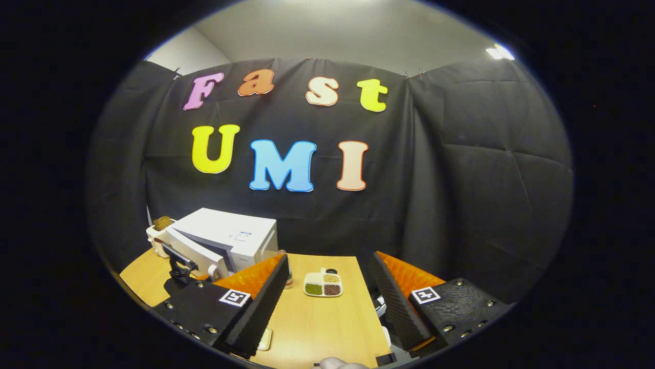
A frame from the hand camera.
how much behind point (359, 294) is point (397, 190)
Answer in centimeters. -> 38.5
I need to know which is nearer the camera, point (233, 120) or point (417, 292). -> point (417, 292)
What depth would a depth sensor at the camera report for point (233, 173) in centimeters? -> 79.5
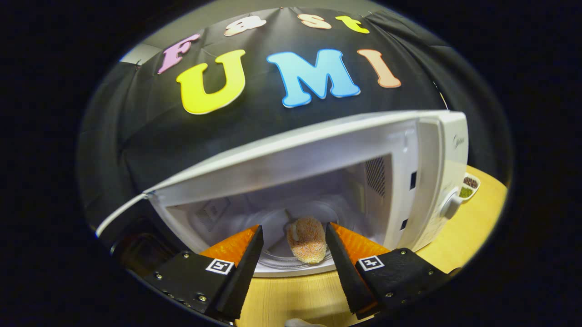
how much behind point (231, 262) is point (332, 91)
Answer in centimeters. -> 41.9
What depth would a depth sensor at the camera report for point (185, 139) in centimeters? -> 47.4
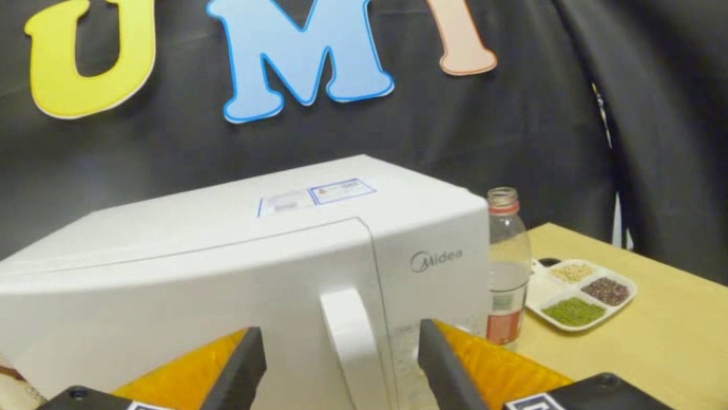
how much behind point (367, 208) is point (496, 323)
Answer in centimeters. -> 11.9
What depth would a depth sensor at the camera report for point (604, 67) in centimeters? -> 69.2
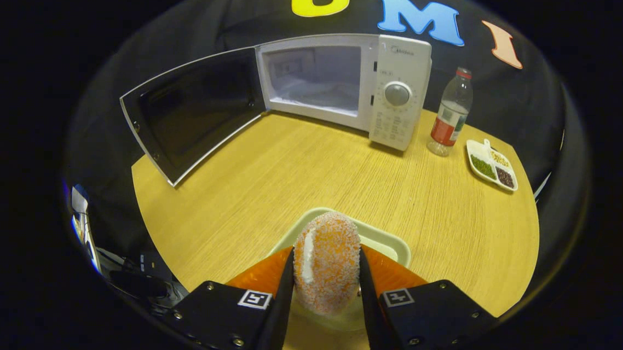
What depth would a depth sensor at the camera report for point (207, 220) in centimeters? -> 24.3
